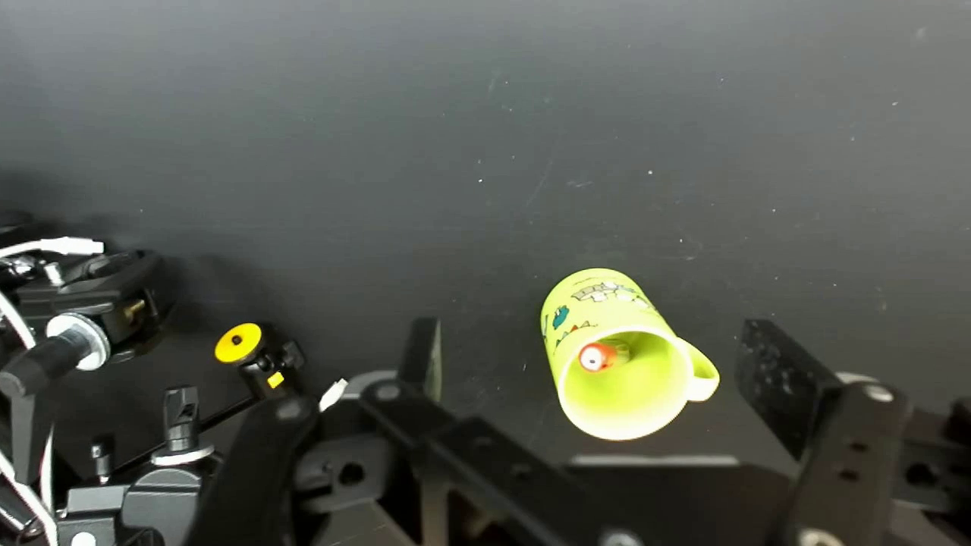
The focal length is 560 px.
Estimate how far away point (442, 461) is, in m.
0.090
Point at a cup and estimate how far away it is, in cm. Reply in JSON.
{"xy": [592, 302], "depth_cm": 37.3}
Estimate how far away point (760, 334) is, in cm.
14.9
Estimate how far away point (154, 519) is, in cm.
33.2
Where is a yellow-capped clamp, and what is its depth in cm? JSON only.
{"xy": [238, 343], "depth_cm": 40.2}
